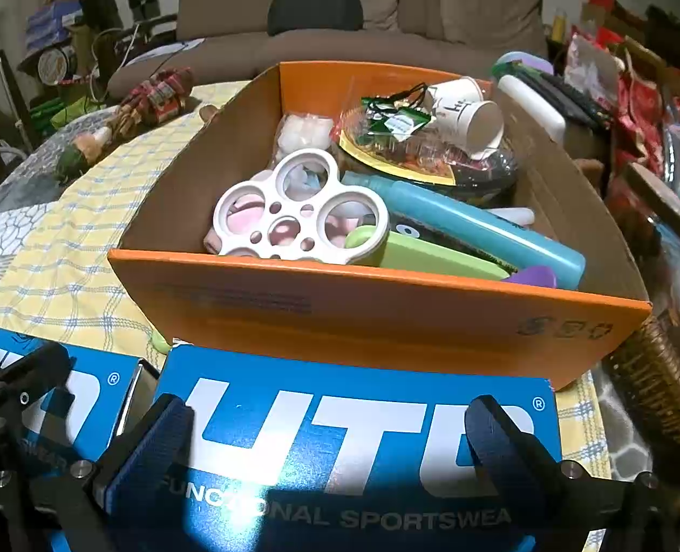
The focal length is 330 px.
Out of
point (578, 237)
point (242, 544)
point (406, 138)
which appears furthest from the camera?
point (406, 138)

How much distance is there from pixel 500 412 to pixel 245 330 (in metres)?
0.105

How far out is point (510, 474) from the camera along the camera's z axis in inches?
2.75

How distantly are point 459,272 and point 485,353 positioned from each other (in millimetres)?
61

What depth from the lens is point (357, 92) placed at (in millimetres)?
325

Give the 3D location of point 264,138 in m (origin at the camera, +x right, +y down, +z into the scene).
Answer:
(-0.070, -0.132, 0.292)

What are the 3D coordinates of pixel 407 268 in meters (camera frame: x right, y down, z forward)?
(0.039, -0.004, 0.189)

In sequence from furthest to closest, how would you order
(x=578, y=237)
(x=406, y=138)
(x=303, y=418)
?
(x=406, y=138), (x=578, y=237), (x=303, y=418)

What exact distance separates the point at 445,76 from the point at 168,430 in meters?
0.379

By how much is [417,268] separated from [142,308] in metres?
0.147

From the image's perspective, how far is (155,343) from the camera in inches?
7.05

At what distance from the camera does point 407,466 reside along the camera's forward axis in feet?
0.316

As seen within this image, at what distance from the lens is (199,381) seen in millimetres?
115

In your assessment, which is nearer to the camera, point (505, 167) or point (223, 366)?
point (223, 366)

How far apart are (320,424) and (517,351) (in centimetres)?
9.2

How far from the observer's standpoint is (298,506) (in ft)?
0.281

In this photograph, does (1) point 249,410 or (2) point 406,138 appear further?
(2) point 406,138

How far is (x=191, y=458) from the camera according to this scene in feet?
0.307

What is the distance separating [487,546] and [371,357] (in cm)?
9.4

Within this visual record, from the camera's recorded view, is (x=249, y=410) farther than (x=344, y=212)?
No

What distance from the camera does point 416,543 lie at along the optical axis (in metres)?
0.077

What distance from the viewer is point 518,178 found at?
0.848 ft

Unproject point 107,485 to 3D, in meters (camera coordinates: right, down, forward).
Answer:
(-0.053, 0.047, 0.051)
